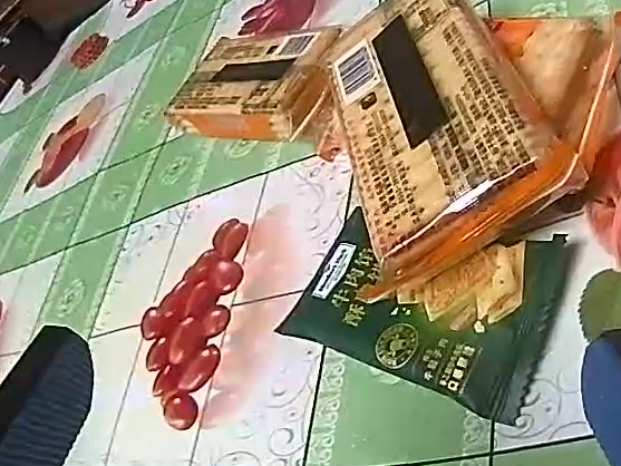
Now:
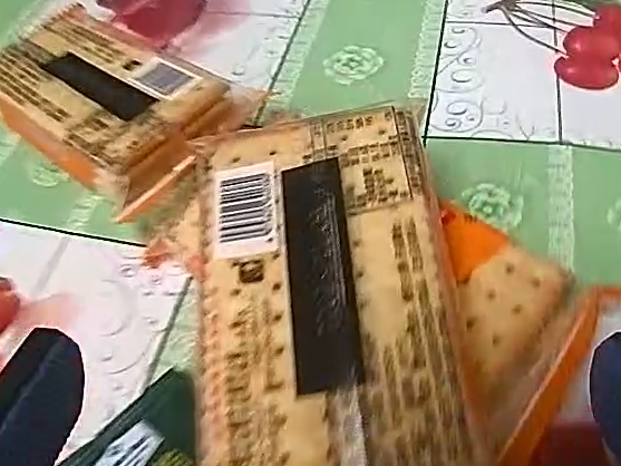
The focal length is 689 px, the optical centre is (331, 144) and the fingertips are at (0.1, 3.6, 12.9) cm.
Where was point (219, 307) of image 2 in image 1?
[355, 130]
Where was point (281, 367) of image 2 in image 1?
[399, 140]
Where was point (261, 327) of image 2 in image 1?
[382, 125]
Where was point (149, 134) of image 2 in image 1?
[296, 78]
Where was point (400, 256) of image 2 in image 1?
[451, 44]
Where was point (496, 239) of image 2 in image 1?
[533, 22]
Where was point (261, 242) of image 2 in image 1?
[370, 83]
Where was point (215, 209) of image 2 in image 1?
[339, 81]
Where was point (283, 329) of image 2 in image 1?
[395, 120]
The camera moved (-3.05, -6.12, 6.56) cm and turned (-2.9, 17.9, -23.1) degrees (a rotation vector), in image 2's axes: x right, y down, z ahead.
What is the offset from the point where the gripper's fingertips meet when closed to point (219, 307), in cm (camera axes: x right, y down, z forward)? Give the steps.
Same point in image 1: (355, 130)
Lens distortion: small
Without the rotation = (355, 130) rotated by (2.9, -17.9, 23.1) degrees = (152, 61)
Disparity in y = 61 - 307 = -246 px
Pixels from centre = 61 - 144 = -83 px
Depth = (focal length * move down - pixels from centre * move ahead) / disparity = (689 * (-6.12) - (-83) * 6.56) / (-246) = (-4216.68 - (-544.48)) / (-246) = -3672.2 / (-246) = 14.9 cm
Right of the camera = (x - centre x) * depth / focal length = (219 - 331) * 14.9 / 689 = -2.4 cm
Down from the camera = (y - centre y) * depth / focal length = (307 - 144) * 14.9 / 689 = 3.5 cm
From the fingertips = (right, down, depth) - fingertips = (-2.4, 3.5, 14.9) - (0.1, 3.6, 12.9) = (-2.5, -0.1, 2.0) cm
Would the fingertips close on that exact spot? no
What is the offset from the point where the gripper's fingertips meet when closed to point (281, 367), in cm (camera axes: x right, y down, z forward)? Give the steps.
Same point in image 1: (399, 140)
Lens distortion: small
Without the rotation = (399, 140) rotated by (2.9, -17.9, 23.1) degrees = (190, 89)
Disparity in y = 89 - 367 = -278 px
Pixels from centre = 89 - 144 = -55 px
Depth = (focal length * move down - pixels from centre * move ahead) / disparity = (689 * (-6.12) - (-55) * 6.56) / (-278) = (-4216.68 - (-360.8)) / (-278) = -3855.88 / (-278) = 13.9 cm
Right of the camera: about -1.0 cm
Down from the camera: about 4.7 cm
From the fingertips = (right, down, depth) - fingertips = (-1.0, 4.7, 13.9) - (0.1, 3.6, 12.9) = (-1.1, 1.1, 1.0) cm
Would the fingertips close on that exact spot? maybe
